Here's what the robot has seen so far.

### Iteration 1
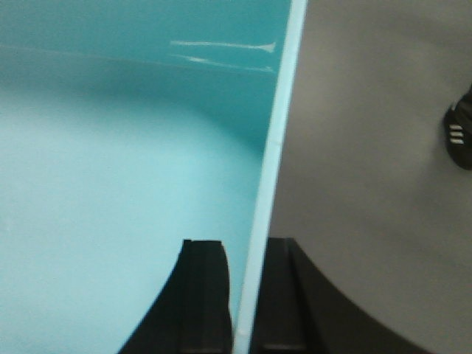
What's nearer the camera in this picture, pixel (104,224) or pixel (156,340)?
pixel (156,340)
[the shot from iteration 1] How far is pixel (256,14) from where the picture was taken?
19.5 centimetres
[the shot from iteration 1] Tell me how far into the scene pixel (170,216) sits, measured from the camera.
19.8 centimetres

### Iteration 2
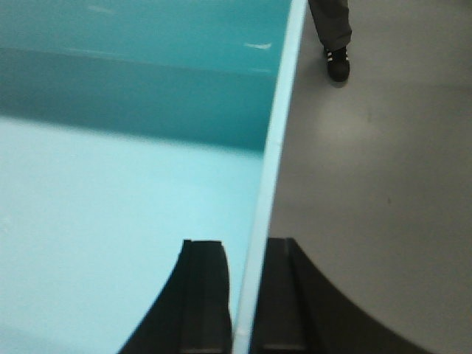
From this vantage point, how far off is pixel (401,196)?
114.4 centimetres
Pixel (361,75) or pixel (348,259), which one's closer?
pixel (348,259)
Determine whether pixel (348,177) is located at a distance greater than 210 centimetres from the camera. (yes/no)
no
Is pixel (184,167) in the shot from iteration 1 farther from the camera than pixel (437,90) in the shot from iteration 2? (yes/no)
no
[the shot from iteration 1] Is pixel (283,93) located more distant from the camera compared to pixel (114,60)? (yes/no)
no
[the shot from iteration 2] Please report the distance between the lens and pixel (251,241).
10.6 centimetres
